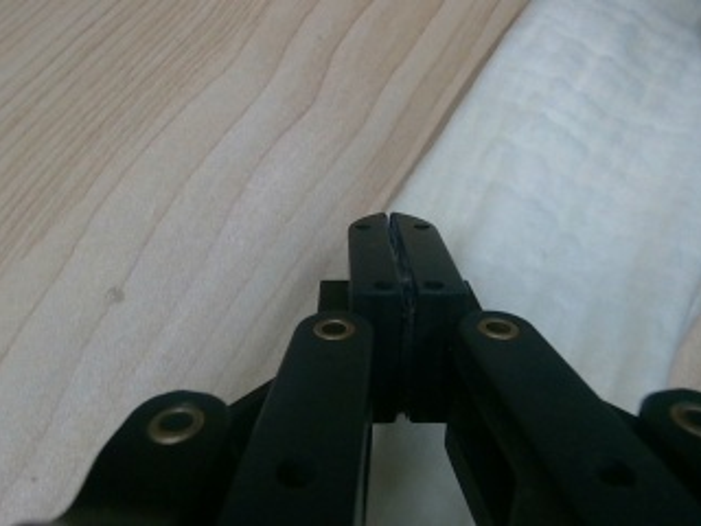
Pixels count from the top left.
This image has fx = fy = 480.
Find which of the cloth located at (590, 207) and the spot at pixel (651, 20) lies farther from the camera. The spot at pixel (651, 20).
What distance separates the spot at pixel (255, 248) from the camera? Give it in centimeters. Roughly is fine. 12cm.
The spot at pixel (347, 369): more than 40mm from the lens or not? Yes.
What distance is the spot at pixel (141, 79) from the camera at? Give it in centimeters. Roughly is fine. 13cm.
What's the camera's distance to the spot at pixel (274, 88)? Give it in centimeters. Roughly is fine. 13cm.
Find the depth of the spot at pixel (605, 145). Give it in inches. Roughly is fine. 5in.
